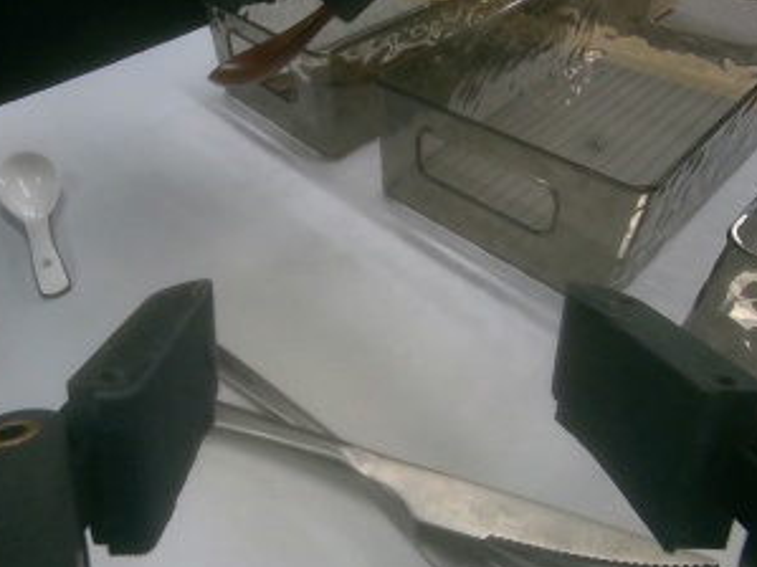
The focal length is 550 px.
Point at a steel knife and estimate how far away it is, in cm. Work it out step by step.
Location: (482, 507)
Edge pixels: (453, 530), (468, 482)
Size in pixels = √((468 − 453)² + (530 − 482)²) = 50 px
True size ≈ 1.8 cm
Distance from the camera = focal length × true size ÷ size in pixels = 550 × 1.8 ÷ 50 = 19.8 cm
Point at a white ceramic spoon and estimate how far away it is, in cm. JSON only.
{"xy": [31, 208], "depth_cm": 36.6}
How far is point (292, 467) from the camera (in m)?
0.230
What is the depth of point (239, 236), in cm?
33.3
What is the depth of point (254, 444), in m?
0.237
